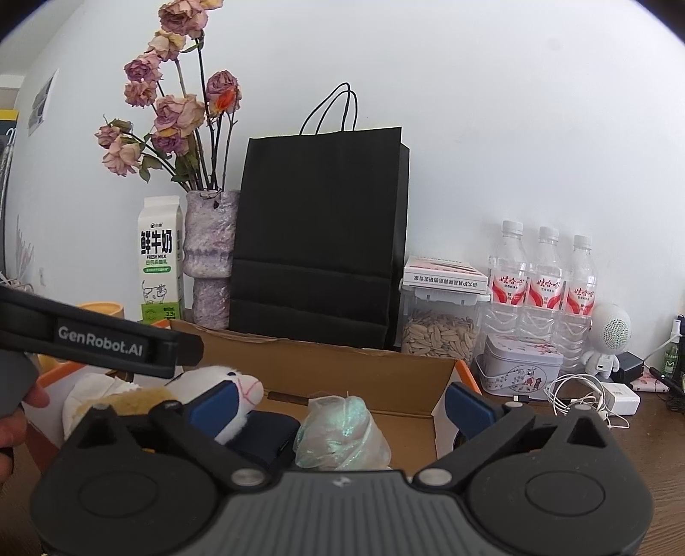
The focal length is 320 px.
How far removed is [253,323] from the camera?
1.621ft

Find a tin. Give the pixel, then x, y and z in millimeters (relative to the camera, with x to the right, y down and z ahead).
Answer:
(518, 372), at (222, 81, 354)

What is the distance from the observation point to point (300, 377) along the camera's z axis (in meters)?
0.326

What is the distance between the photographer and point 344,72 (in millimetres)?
466

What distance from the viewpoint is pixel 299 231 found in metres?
0.444

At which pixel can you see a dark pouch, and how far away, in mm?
(270,432), 218 mm

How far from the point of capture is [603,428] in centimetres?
6.1

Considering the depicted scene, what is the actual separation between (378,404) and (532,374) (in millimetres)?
210

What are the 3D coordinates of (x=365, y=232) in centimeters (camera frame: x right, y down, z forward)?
(2.9, -10.1, 40.8)

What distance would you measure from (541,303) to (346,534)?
470 mm

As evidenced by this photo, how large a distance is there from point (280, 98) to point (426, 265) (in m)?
0.438

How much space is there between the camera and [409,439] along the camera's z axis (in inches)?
10.94

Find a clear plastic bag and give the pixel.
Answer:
(343, 432)

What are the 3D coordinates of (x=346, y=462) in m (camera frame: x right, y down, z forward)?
(0.002, 0.097, 0.185)

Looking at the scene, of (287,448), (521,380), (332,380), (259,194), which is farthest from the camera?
(259,194)

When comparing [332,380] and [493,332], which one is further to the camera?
[493,332]

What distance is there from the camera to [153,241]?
46.3cm

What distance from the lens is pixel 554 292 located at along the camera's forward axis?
0.397 metres

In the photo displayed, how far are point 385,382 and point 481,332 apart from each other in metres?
0.190

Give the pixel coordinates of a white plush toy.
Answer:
[240,385]

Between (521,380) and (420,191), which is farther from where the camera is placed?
(420,191)
